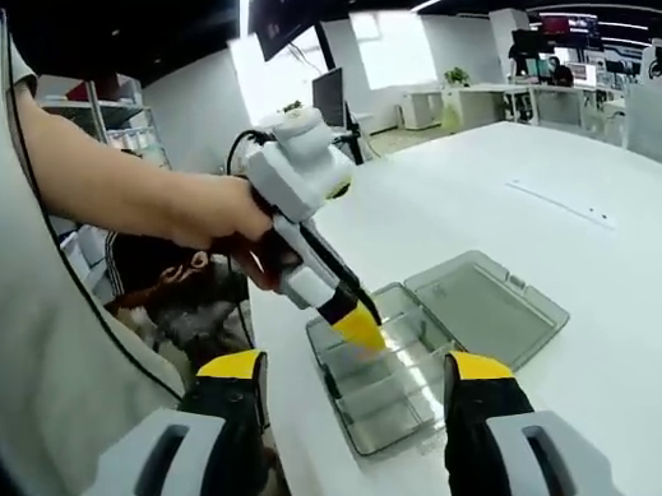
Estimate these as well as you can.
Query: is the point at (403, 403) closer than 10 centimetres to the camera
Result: no
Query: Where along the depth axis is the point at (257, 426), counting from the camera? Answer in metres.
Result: 0.063 metres
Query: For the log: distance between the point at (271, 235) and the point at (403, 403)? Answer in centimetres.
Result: 19.4 centimetres
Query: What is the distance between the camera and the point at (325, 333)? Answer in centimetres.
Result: 29.0 centimetres
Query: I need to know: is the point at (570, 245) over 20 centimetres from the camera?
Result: yes
